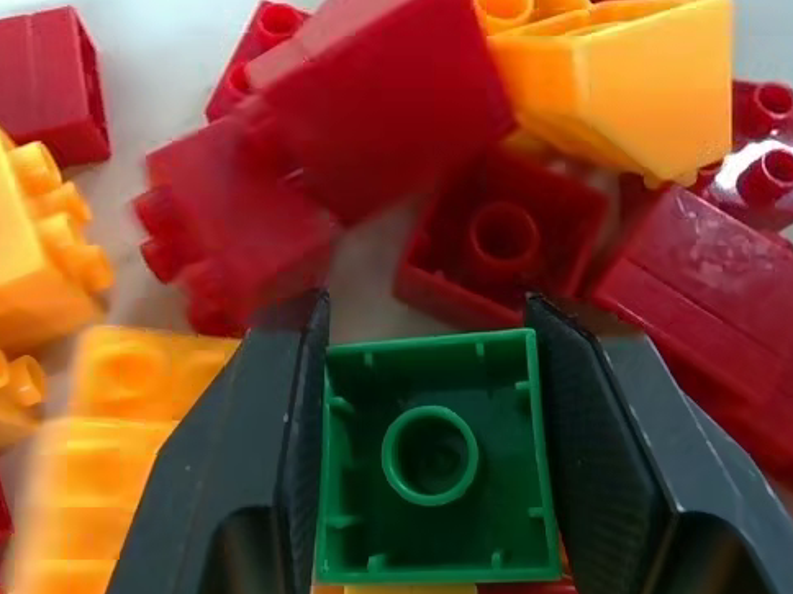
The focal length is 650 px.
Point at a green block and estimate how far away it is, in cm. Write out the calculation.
Pixel: (435, 485)
Endpoints: (431, 337), (438, 582)
Span in pixels = √((438 - 431)² + (582 - 337)²) = 245 px
Actual span ≈ 3.0 cm
Distance from the camera = focal length × actual span / span in pixels = 650 × 3.0 / 245 = 8.0 cm
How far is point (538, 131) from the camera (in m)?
0.116
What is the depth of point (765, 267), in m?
0.105
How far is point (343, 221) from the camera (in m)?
0.111
